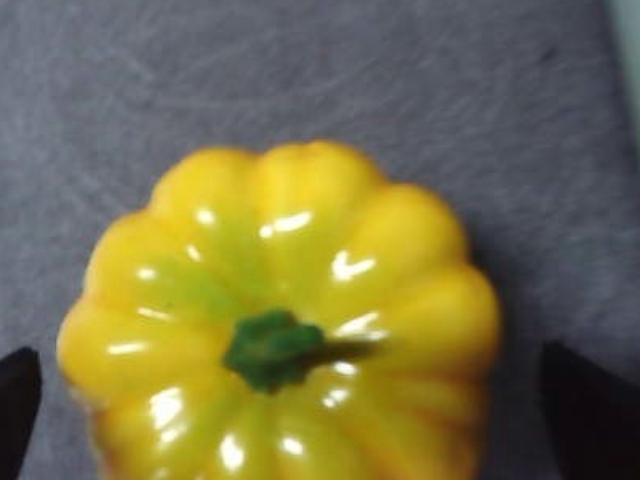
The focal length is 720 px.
For a straight-on approach to the pumpkin, what lateral and vertical repositioning does the gripper need first?
Correction is 0 cm to the left and 1 cm up.
